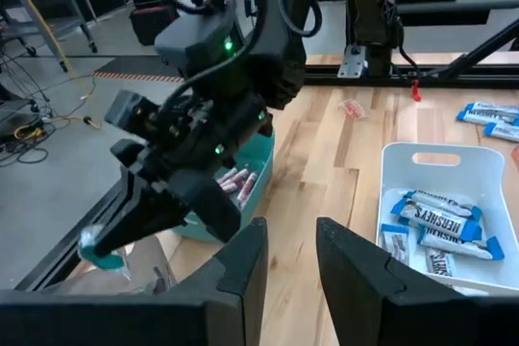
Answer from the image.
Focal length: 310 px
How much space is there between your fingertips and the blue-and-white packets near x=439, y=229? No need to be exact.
It's 34 cm.

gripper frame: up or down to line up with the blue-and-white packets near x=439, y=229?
You'd move down.

